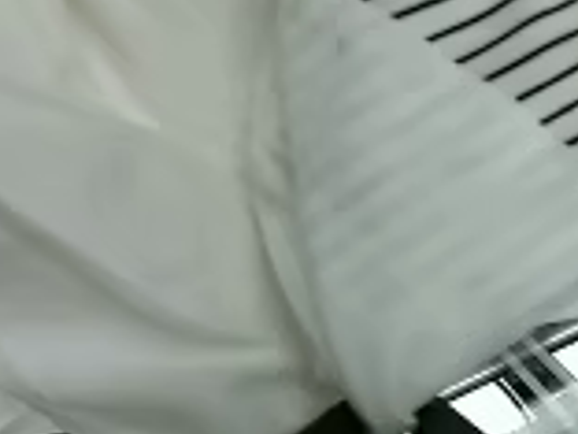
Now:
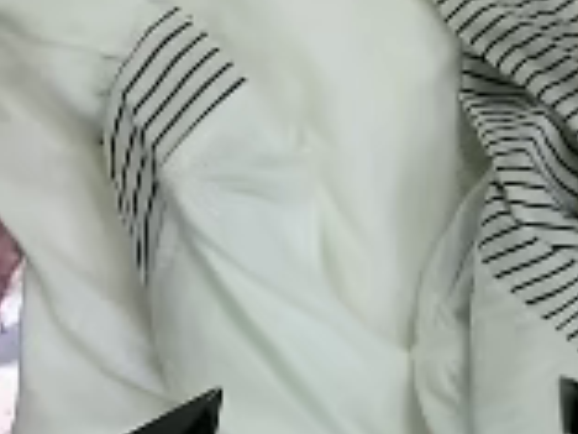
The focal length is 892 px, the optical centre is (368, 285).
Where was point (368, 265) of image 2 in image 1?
[185, 39]
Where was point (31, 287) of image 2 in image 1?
out of view
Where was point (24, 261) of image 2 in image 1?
out of view
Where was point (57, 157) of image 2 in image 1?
out of view
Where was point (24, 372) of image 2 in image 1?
out of view
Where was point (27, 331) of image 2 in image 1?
out of view
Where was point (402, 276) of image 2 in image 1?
[247, 48]
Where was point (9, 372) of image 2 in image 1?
out of view
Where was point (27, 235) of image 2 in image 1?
out of view
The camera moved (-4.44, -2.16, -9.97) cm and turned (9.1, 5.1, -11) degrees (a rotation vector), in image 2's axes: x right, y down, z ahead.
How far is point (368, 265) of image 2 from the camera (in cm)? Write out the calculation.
In image 1: (185, 39)
Lens distortion: small
Corrected for the turn = (185, 39) rotated by (-9.1, -5.1, 11) degrees = (145, 145)
Shift in x = 145 - 368 = -223 px
Pixels from centre = 145 - 368 = -223 px
Depth = (focal length * move right - pixels from centre * move ahead) / shift = (892 * (-4.44) - (-223) * (-9.97)) / (-223) = (-3960.48 - 2223.31) / (-223) = -6183.79 / (-223) = 27.7 cm
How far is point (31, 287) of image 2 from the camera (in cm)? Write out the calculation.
In image 1: out of view, so can't triangulate
Estimated depth: about 28.6 cm
